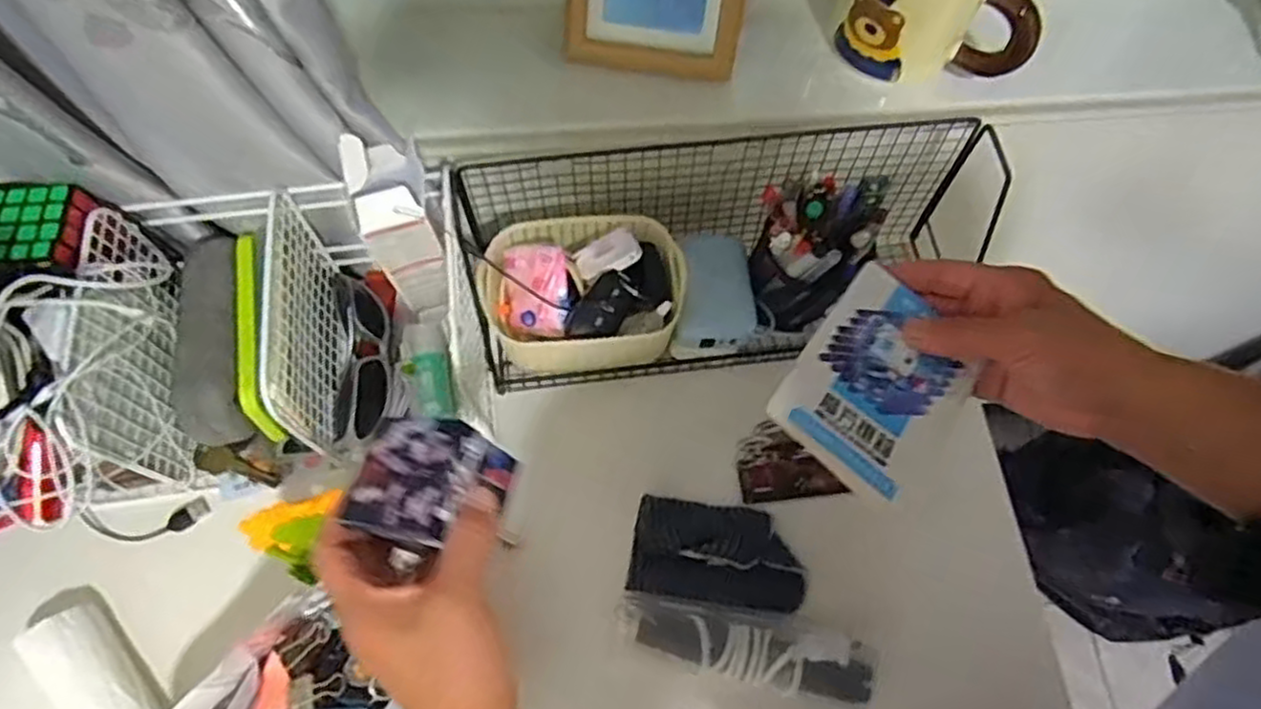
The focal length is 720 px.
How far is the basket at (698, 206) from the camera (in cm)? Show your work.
Edges: (463, 272), (1003, 210)
True size ≈ 43.5 cm
Size in pixels = sqrt((1003 - 463)^2 + (272 - 210)^2) = 544 px
Depth = focal length * true size / size in pixels = 720 * 43.5 / 544 = 57.6 cm
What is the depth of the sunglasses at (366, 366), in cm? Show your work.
Edges: (368, 271), (363, 440)
True size ≈ 13.9 cm
Size in pixels = sqrt((368 - 363)^2 + (440 - 271)^2) = 169 px
Depth = focal length * true size / size in pixels = 720 * 13.9 / 169 = 59.2 cm
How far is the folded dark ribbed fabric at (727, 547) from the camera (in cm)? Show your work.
Edges: (632, 545), (805, 571)
True size ≈ 13.4 cm
Size in pixels = sqrt((805 - 632)^2 + (571 - 545)^2) = 175 px
Depth = focal length * true size / size in pixels = 720 * 13.4 / 175 = 55.1 cm
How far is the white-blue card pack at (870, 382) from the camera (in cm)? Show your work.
Edges: (929, 304), (809, 453)
True size ≈ 9.8 cm
Size in pixels = sqrt((929 - 809)^2 + (453 - 304)^2) = 191 px
Depth = focal length * true size / size in pixels = 720 * 9.8 / 191 = 36.9 cm
